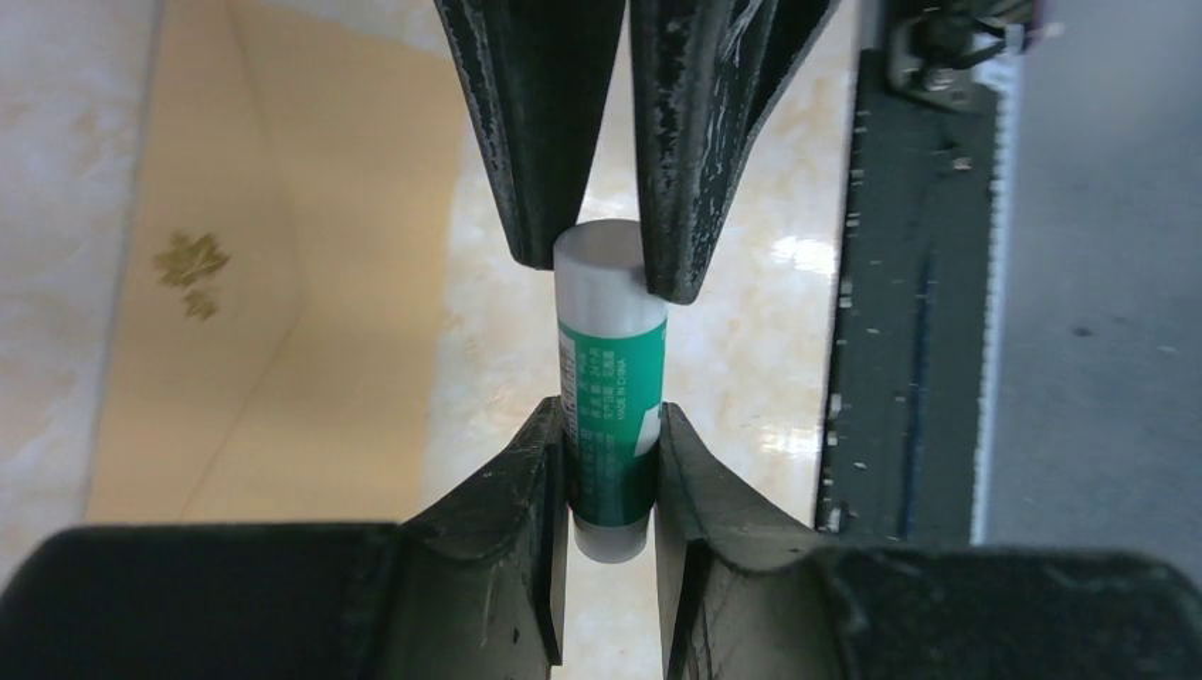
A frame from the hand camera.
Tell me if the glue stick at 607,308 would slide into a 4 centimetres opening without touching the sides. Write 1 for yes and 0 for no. 1
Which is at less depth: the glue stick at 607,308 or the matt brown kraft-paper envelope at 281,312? the glue stick
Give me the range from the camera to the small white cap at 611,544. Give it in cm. 12.8 centimetres
